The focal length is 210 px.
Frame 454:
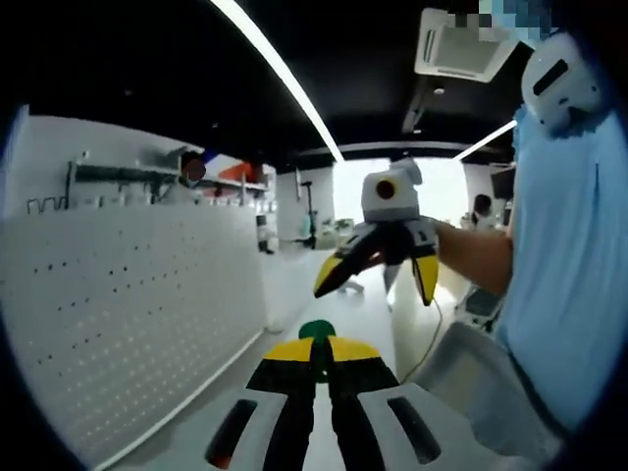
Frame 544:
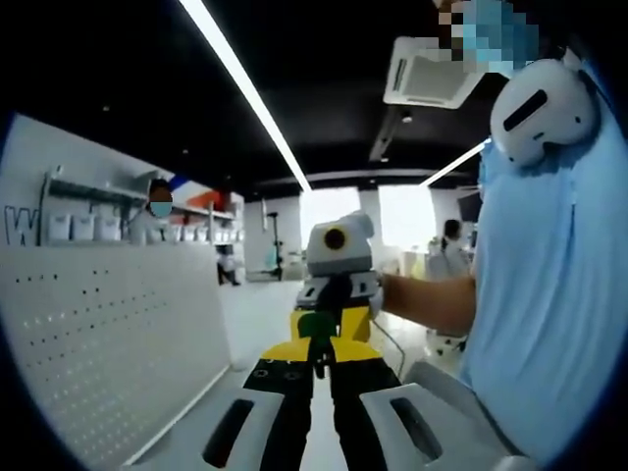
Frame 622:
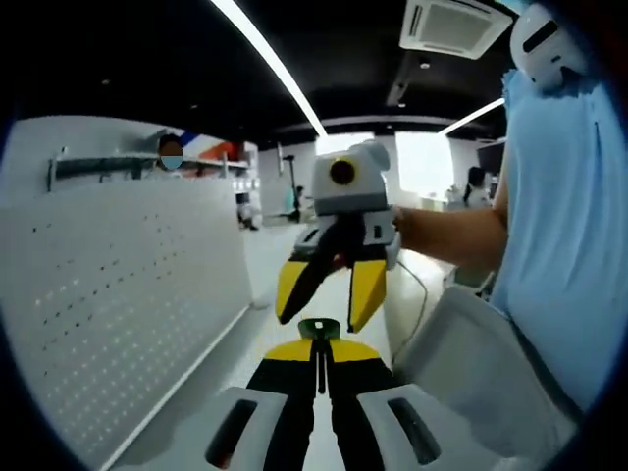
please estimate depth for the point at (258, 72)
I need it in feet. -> The point at (258, 72) has a depth from the camera of 7 ft.
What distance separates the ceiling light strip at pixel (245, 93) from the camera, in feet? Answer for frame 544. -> From where the picture was taken, the ceiling light strip at pixel (245, 93) is about 5 ft away.
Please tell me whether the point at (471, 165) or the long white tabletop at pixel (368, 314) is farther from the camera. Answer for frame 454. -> Between the long white tabletop at pixel (368, 314) and the point at (471, 165), the one that lies farther from the camera is the point at (471, 165).
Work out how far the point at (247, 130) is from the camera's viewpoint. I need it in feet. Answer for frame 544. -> Looking through the camera, the point at (247, 130) is about 9 ft away.
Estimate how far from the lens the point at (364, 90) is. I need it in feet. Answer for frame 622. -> Seen from the camera, the point at (364, 90) lies at a depth of 10 ft.
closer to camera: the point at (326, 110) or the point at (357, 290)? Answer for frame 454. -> In the comparison between the point at (326, 110) and the point at (357, 290), the closer to the camera is the point at (357, 290).
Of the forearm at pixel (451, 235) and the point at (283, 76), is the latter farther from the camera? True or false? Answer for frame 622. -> true
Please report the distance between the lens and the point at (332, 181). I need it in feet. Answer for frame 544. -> The point at (332, 181) appears at a camera distance of 17 ft.
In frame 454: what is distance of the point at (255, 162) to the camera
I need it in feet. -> Relative to the camera, the point at (255, 162) sits at a depth of 15 ft.
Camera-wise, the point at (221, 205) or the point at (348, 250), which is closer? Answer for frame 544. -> Checking the point at (221, 205) against the point at (348, 250), the one with less depth is the point at (348, 250).
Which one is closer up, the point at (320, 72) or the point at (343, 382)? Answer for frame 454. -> Looking at the point at (320, 72) and the point at (343, 382), the camera sits closer to the point at (343, 382).
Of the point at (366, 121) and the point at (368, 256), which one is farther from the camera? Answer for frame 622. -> For the point at (368, 256) versus the point at (366, 121), the deeper object is the point at (366, 121).
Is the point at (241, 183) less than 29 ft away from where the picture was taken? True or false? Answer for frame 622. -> true
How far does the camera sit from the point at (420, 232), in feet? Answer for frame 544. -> The camera is separated from the point at (420, 232) by 16 ft.
